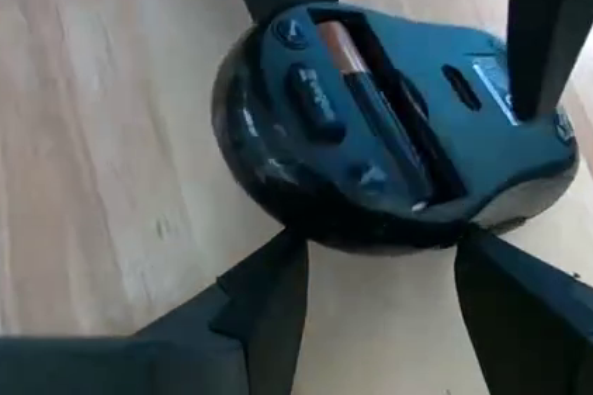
Shift needed to aim at the computer mouse, excluding any forward motion (mm)? Number only. Use signs: + is right and up.
[-2, +29]
